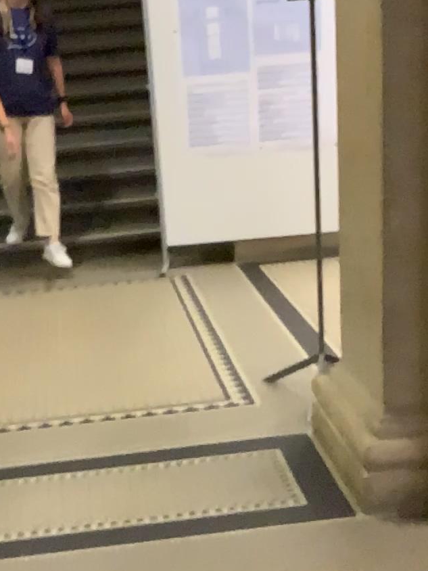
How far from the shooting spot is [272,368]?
4.56m

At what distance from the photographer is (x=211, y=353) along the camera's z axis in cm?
479

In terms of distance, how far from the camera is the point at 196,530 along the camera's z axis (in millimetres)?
3152

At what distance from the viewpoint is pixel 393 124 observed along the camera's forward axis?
3.06 meters

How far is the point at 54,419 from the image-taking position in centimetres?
411

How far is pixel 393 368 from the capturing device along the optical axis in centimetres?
318
